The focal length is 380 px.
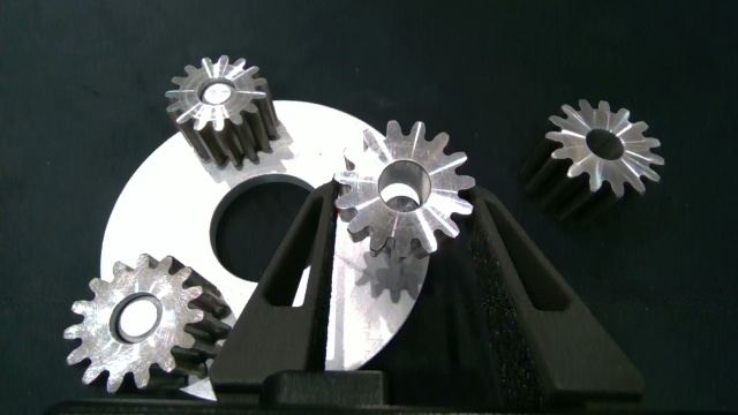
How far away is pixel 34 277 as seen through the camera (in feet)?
0.48

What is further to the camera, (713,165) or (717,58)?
(717,58)

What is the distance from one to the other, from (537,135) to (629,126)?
0.135ft

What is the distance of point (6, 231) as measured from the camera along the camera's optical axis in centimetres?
15.5

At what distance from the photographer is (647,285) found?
0.16 meters

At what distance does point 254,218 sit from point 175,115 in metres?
0.05

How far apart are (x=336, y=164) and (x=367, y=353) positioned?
79 millimetres

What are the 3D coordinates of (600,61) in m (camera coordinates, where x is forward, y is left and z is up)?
(0.218, -0.136, 0.085)

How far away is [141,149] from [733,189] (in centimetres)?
28.8

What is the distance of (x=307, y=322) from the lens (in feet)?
0.24

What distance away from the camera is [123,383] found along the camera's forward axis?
0.11m

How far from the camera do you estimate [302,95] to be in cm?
19.5

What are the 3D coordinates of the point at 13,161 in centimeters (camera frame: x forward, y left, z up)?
(16.9, 16.2, 2.1)

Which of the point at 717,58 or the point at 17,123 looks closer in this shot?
the point at 17,123

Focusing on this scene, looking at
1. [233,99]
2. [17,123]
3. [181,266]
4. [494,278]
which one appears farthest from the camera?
[17,123]

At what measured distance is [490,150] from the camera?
7.29 inches

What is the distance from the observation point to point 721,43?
0.23 m
